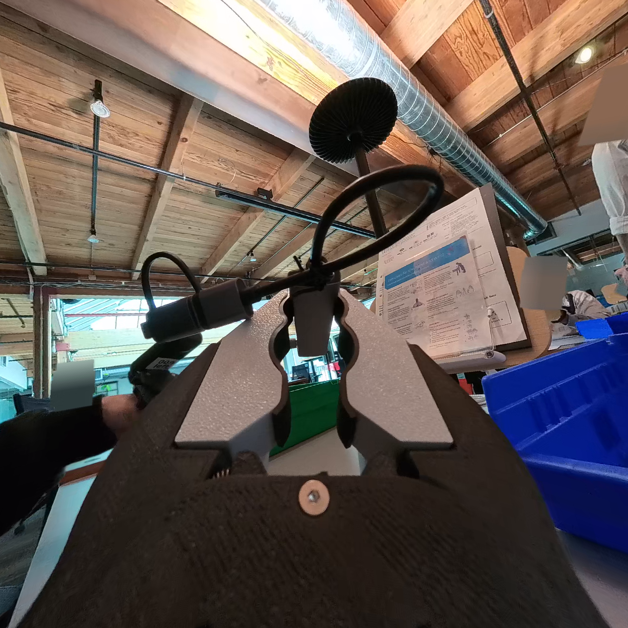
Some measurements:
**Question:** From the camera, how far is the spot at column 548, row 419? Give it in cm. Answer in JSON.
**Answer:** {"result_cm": 21.6}

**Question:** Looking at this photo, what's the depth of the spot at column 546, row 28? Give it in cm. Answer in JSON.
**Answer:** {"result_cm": 237.5}

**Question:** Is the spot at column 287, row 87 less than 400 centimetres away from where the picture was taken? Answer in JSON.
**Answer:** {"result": true}

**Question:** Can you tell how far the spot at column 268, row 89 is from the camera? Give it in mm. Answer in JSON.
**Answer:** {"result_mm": 1823}

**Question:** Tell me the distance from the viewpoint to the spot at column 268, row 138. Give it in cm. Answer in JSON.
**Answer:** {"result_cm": 294.7}

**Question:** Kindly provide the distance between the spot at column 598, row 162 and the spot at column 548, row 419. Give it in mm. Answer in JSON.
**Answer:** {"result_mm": 1162}

